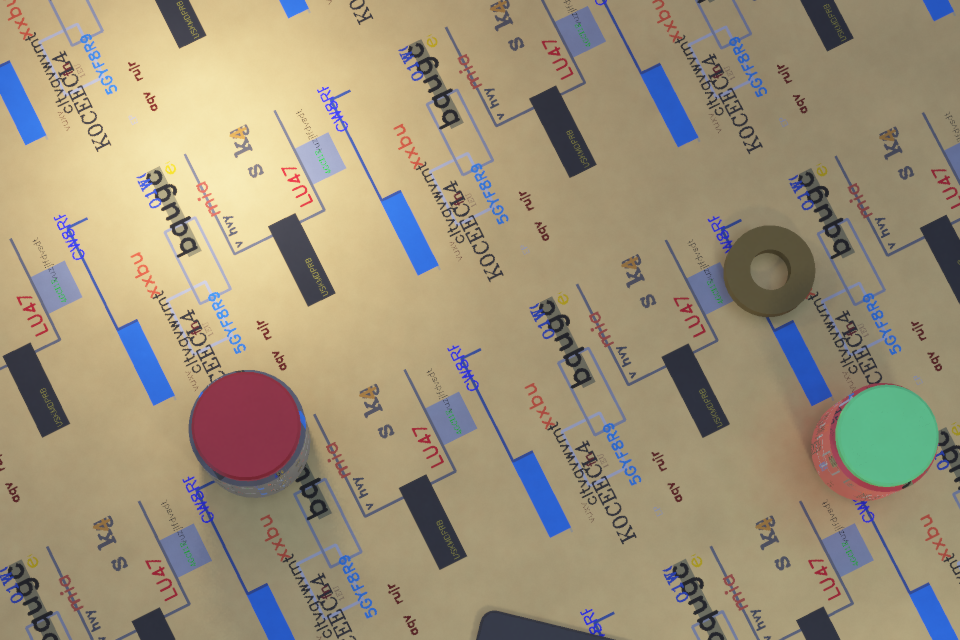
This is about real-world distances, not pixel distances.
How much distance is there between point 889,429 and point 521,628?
1.070ft

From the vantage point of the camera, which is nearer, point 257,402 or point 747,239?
point 257,402

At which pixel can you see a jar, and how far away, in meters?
(250, 433), 2.184 meters

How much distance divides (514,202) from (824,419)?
0.298 metres

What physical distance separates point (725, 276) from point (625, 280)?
0.079 m

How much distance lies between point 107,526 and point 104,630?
0.080m

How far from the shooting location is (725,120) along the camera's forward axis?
2.371 meters

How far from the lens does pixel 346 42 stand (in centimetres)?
237.1

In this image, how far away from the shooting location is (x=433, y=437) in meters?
2.332

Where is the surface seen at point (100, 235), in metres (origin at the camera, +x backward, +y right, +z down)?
(-2.345, -0.297, -0.066)

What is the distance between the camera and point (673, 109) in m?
2.371

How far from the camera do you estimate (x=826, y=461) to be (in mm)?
2271

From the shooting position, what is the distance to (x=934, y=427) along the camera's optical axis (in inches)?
87.34

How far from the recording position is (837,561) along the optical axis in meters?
2.329

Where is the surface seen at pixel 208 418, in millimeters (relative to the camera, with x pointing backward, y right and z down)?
(-2184, -198, 72)

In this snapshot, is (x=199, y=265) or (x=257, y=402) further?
(x=199, y=265)

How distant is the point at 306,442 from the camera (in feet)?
7.358
